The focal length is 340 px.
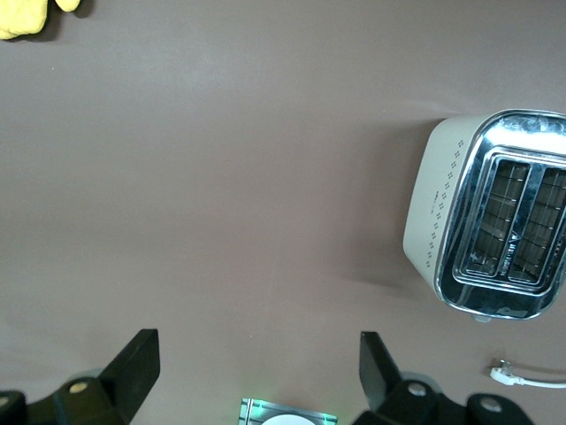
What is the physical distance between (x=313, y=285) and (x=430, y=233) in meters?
0.24

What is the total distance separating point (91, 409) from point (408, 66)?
0.58 meters

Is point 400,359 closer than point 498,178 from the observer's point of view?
No

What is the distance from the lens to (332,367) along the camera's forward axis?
2.158ft

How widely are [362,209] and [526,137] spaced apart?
10.40 inches

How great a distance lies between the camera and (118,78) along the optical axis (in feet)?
1.86

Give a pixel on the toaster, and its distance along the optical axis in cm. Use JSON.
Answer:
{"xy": [494, 212], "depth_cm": 42.7}

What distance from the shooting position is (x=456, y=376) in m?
0.64

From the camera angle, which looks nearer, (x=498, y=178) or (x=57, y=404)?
(x=57, y=404)

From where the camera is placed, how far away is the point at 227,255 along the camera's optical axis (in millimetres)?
624

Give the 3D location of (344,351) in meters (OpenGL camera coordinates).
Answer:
(0.112, -0.260, -0.648)

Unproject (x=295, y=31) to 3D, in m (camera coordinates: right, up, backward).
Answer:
(0.017, 0.286, -0.533)

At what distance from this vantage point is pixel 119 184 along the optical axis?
0.61 metres

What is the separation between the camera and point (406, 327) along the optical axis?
62.8cm

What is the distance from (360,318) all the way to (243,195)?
31.0 cm

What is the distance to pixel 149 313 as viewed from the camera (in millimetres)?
661

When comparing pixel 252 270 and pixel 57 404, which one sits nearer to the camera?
pixel 57 404

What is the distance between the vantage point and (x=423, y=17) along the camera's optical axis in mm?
516
